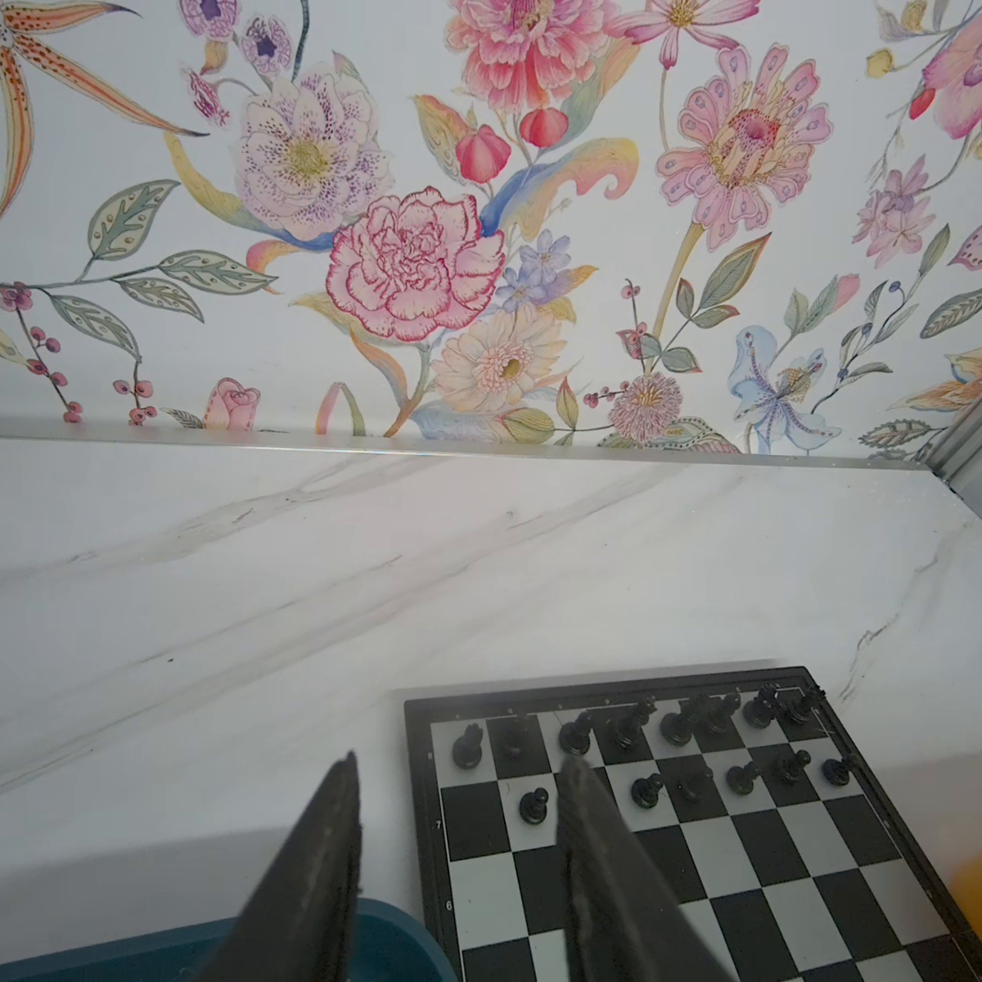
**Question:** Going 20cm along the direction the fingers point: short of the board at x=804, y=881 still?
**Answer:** no

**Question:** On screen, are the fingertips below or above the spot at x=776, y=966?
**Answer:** above

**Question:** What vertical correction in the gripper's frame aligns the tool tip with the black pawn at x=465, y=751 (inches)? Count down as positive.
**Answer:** 7.8

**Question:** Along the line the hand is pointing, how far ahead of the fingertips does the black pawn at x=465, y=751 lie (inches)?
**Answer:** 6.5

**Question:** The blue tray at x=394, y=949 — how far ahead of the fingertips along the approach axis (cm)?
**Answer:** 6.9

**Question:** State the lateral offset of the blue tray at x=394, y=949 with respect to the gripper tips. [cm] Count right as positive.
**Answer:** -2.7

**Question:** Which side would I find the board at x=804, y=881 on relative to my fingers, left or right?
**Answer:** right

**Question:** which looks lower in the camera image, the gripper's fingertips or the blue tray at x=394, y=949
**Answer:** the blue tray at x=394, y=949

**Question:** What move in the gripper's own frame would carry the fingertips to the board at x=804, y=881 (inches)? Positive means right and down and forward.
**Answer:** (8.0, 10.0, 4.9)

